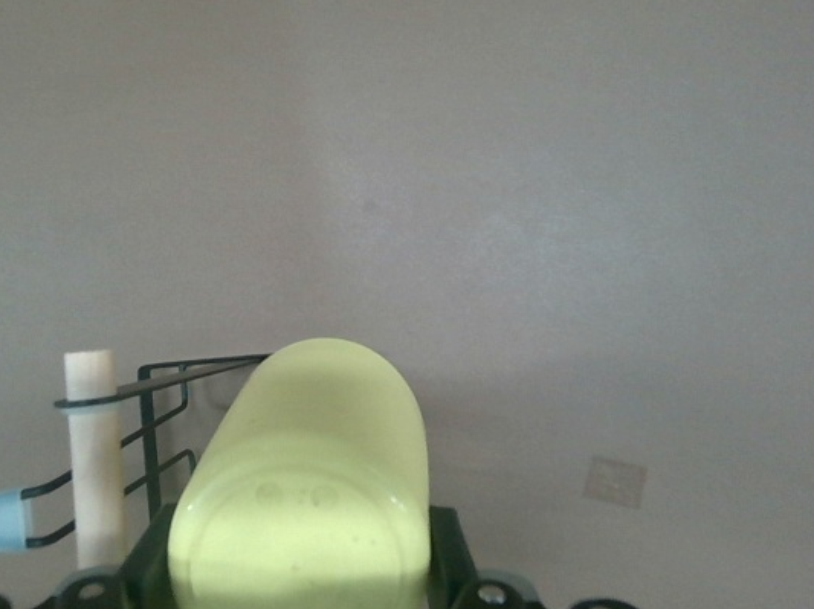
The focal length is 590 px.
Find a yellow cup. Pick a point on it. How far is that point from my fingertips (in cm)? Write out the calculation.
Where the fingertips would meet: at (313, 534), depth ≈ 16.4 cm
Yellow cup: at (298, 538), depth ≈ 11.6 cm
Forward = object depth - fingertip depth = 11.6 - 16.4 = -4.8 cm
Right of the fingertips ≈ 0.0 cm
Down from the fingertips ≈ -1.7 cm
Distance = √(forward² + right² + down²) = √((-4.8)² + 0.0² + (-1.7)²) = 5.1 cm
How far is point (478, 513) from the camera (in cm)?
32.4
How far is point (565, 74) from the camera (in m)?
0.317
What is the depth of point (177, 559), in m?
0.121
